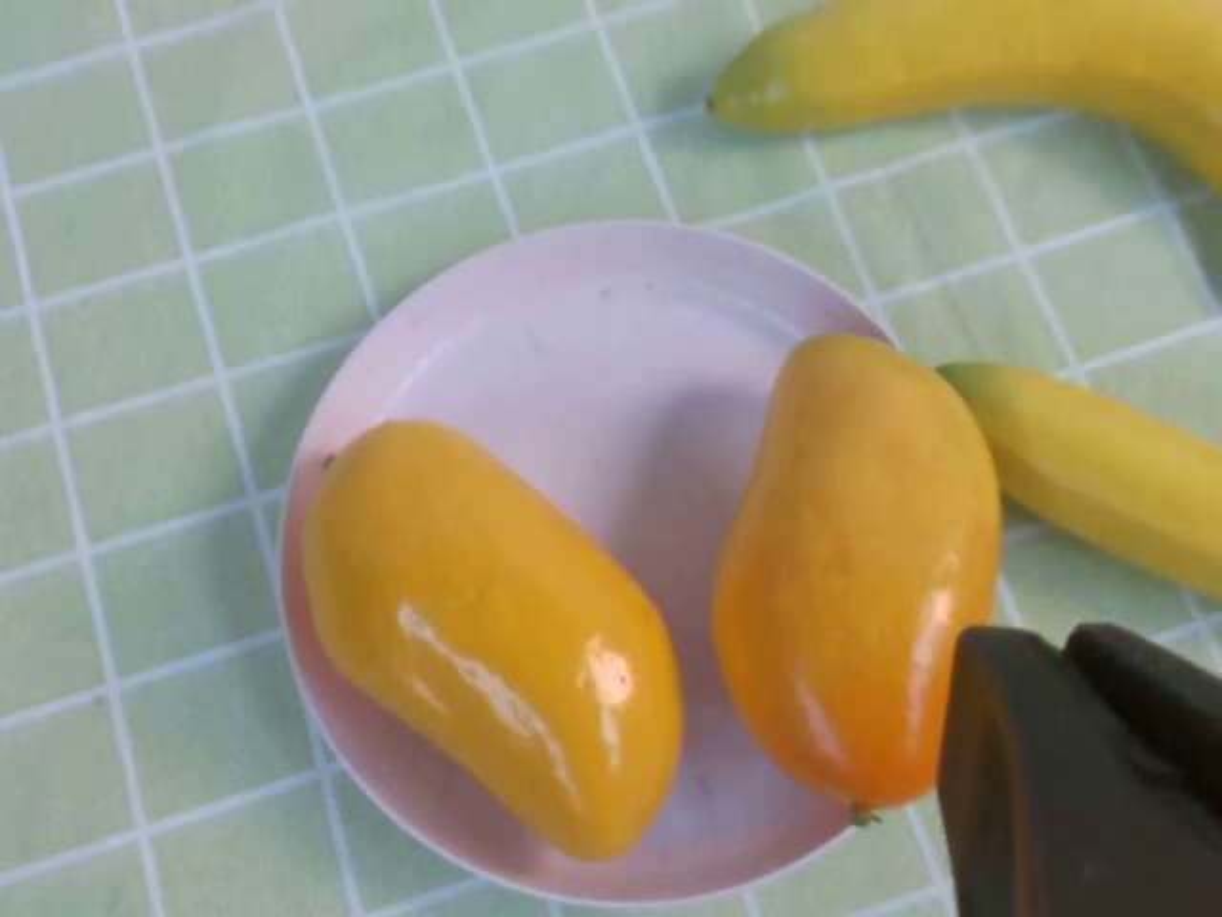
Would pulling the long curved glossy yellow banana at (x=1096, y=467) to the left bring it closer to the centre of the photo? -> yes
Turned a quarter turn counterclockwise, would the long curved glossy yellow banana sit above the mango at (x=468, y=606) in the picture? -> yes
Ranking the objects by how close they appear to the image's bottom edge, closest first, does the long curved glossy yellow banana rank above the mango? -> no
